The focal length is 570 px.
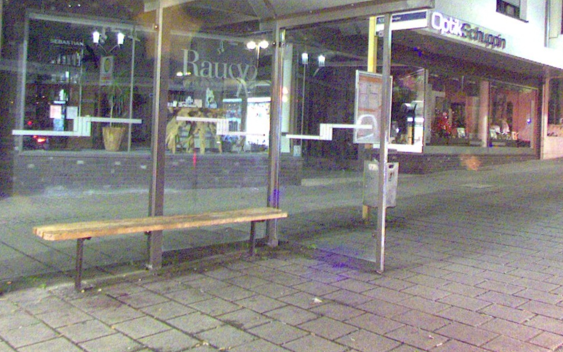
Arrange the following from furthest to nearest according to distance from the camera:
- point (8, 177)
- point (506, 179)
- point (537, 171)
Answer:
point (537, 171), point (506, 179), point (8, 177)

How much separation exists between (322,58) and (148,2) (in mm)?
9268

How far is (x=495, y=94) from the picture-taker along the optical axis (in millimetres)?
20344

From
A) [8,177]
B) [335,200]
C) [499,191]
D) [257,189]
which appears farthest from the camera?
[499,191]

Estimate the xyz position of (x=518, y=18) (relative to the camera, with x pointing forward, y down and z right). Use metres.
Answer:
(17.54, -4.52, 6.93)

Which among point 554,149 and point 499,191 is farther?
point 554,149

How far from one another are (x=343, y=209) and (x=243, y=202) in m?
1.49

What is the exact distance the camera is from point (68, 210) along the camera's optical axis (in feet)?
24.3

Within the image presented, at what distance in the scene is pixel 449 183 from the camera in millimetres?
11987

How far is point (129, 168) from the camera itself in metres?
9.24

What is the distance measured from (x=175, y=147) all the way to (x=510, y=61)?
1142cm

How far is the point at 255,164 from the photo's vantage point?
10.5 metres

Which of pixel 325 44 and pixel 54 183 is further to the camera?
pixel 325 44

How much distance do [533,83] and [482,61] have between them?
12.1ft

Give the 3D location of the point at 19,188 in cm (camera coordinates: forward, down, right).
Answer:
(844, 20, -400)

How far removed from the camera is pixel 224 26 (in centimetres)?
990

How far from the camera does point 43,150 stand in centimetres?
851

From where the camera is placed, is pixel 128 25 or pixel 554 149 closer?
pixel 128 25

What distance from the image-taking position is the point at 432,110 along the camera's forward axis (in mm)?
14822

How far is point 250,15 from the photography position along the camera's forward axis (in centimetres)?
1012

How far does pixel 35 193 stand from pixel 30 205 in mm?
952

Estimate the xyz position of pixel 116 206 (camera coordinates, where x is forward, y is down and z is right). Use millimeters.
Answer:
(7925, 411, -2329)

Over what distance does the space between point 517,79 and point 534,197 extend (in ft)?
28.4
